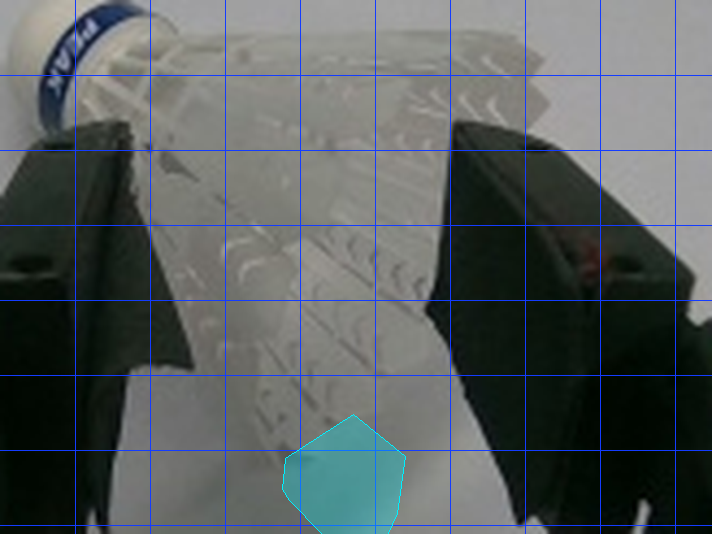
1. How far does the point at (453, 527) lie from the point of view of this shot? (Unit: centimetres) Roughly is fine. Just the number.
15
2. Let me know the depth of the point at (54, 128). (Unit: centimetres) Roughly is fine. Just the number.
14
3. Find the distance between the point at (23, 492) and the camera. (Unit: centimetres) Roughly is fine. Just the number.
8
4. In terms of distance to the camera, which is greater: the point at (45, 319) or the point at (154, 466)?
point at (154, 466)
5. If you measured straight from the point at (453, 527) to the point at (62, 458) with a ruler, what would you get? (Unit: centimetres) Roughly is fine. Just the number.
8
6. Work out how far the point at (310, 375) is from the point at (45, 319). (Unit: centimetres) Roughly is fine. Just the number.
8
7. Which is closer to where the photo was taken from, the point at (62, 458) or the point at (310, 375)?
point at (62, 458)
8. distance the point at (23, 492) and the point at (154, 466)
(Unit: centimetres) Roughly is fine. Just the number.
6
